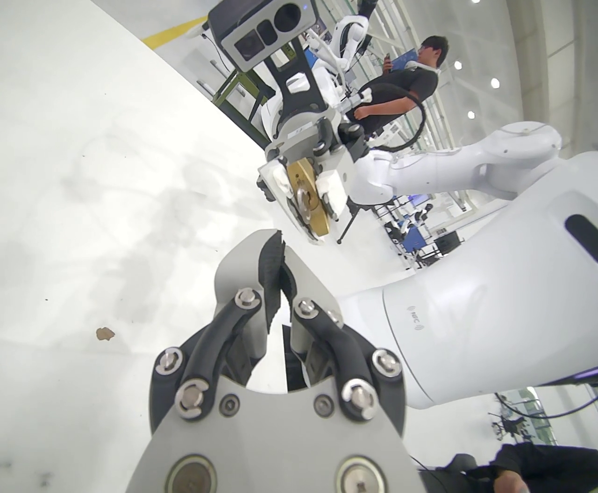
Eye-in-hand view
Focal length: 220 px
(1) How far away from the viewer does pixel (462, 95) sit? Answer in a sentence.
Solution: The range from the camera to pixel (462, 95) is 435.4 centimetres.
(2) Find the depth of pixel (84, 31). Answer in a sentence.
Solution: From where the picture was taken, pixel (84, 31) is about 31.8 centimetres away.
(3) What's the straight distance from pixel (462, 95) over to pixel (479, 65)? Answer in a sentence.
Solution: Measured point to point, pixel (462, 95) and pixel (479, 65) are 63.8 centimetres apart.
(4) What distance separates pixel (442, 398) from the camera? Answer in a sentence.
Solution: Pixel (442, 398) appears at a camera distance of 32.5 centimetres.
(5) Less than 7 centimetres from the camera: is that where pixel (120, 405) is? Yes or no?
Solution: No.
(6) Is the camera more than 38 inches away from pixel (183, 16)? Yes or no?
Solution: Yes.
